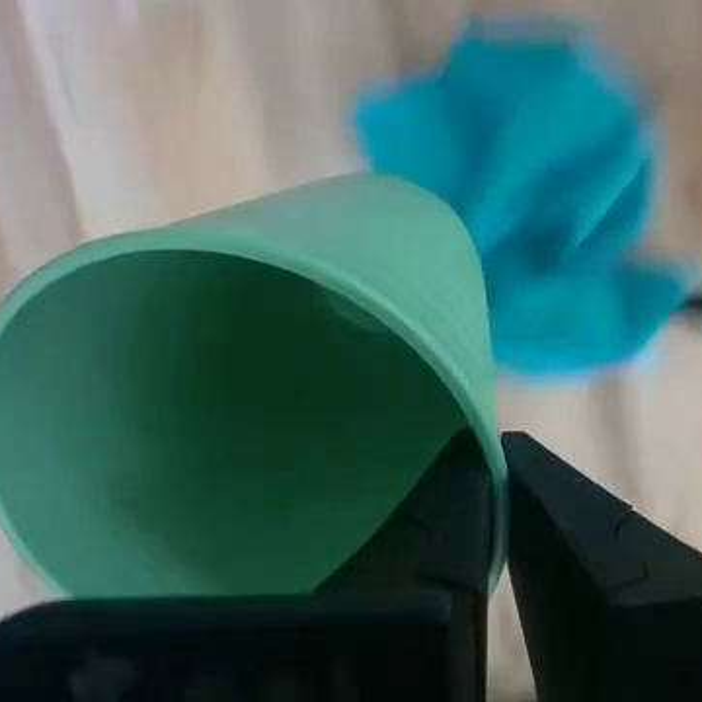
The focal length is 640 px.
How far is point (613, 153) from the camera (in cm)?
30.2
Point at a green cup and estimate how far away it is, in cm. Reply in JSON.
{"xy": [231, 371], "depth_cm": 15.7}
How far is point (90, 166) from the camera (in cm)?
32.7
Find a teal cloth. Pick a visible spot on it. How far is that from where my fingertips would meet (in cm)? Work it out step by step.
Where the fingertips would meet: at (508, 455), depth ≈ 10.9 cm
Teal cloth: at (513, 129), depth ≈ 27.1 cm
Ahead = object depth - fingertip depth = 27.1 - 10.9 = 16.2 cm
Right of the fingertips ≈ 1.8 cm
Down from the fingertips ≈ -11.2 cm
Distance = √(ahead² + right² + down²) = √(16.2² + 1.8² + (-11.2)²) = 19.8 cm
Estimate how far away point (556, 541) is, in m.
0.08
